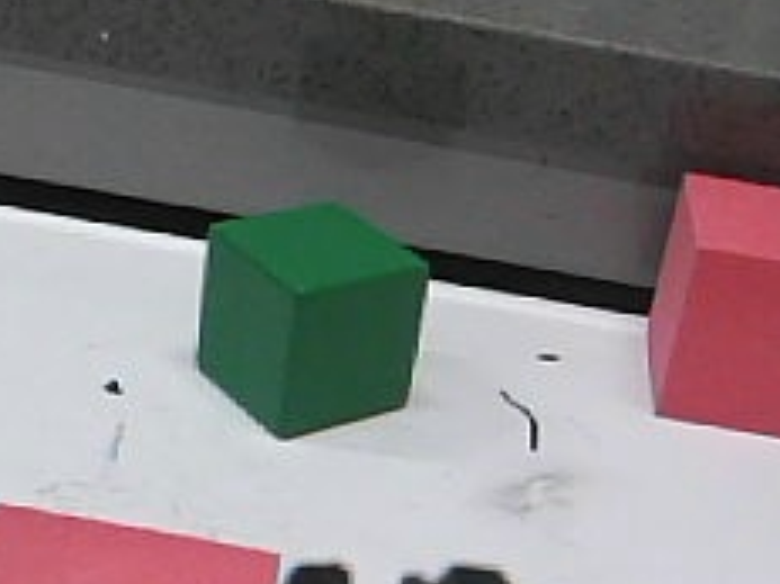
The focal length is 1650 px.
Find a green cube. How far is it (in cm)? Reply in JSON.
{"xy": [312, 292], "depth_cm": 46.0}
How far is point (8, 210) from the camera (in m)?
0.584
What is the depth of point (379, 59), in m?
0.557
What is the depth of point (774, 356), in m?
0.511
